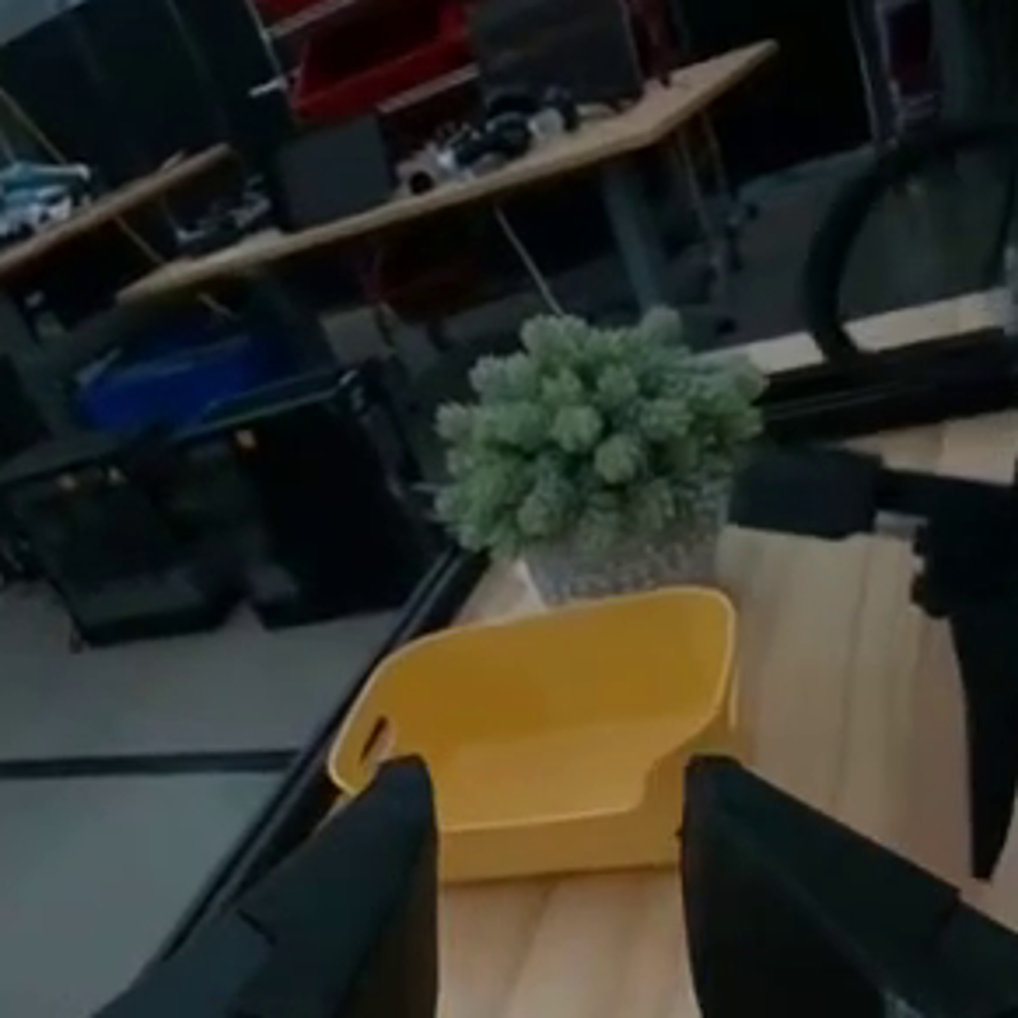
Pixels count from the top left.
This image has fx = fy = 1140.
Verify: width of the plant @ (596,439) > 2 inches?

yes

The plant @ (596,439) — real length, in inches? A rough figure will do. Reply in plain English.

It comes to about 6 inches.

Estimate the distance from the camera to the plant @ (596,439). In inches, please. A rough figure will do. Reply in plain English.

It's about 19 inches away.

